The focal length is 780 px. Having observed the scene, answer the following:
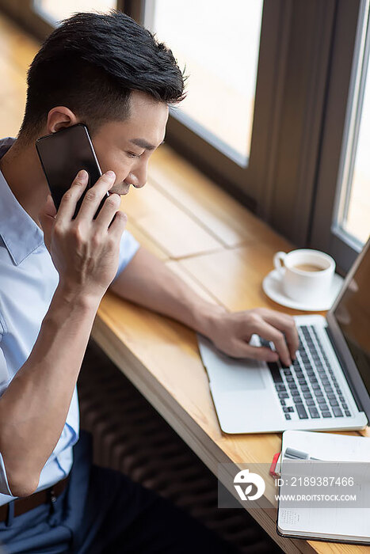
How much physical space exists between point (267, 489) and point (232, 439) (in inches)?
4.7

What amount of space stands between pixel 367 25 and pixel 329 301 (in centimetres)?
55

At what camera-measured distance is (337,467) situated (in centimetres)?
114

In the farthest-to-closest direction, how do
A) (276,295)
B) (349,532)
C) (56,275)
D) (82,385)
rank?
(82,385) > (276,295) > (56,275) > (349,532)

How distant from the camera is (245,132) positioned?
199cm

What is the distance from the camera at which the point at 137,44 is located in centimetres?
117

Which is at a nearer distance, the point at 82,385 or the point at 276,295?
the point at 276,295

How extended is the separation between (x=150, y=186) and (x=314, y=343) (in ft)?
2.51

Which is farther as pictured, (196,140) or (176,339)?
(196,140)

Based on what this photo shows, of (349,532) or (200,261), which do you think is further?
(200,261)

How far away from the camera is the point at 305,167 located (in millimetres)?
1735

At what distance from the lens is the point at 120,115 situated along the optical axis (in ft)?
3.81

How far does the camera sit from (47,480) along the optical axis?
1335mm

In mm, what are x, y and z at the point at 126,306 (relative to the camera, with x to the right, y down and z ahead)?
(-118, 60, 1561)

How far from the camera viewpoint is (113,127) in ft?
3.85

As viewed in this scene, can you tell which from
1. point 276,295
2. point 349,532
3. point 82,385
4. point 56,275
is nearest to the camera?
point 349,532

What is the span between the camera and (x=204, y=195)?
1992 mm

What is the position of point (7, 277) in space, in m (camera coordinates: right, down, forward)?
(-0.28, 0.00, 1.24)

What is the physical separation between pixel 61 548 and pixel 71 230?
0.61m

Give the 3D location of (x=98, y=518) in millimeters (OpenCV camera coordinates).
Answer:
(-159, 445, 1430)

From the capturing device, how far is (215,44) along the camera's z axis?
206cm

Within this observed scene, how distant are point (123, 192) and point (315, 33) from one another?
0.62 meters

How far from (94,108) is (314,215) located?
0.75m
